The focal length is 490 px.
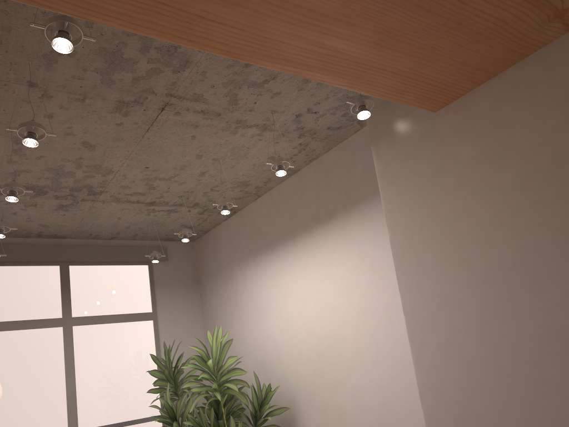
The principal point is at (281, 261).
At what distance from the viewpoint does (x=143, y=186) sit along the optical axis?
4435 millimetres

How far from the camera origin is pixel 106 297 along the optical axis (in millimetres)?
5705

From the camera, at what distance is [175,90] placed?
3023 mm

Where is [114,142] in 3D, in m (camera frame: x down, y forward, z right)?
(-0.86, 3.56, -1.21)

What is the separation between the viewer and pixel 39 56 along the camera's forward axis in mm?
2552

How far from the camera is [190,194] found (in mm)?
4810

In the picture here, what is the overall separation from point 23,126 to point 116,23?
1.15m

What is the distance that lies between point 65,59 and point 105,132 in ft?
2.71

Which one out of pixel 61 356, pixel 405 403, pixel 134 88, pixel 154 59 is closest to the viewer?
pixel 154 59

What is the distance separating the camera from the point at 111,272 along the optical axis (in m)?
5.81

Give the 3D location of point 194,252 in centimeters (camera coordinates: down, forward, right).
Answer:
(-12, 649, -115)

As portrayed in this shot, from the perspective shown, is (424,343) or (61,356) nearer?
(424,343)

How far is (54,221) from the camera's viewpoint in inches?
197

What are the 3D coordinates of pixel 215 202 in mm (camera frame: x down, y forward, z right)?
(-616, 5118, -678)

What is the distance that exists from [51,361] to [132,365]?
34.2 inches

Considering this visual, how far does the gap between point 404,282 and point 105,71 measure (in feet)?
6.65

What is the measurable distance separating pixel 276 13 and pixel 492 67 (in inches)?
42.1

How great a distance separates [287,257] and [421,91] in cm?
270

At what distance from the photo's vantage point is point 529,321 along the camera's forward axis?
2084mm

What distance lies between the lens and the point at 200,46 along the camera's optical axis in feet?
5.64

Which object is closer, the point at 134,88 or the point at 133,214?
the point at 134,88

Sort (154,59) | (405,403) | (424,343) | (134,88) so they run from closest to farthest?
(424,343) → (154,59) → (134,88) → (405,403)
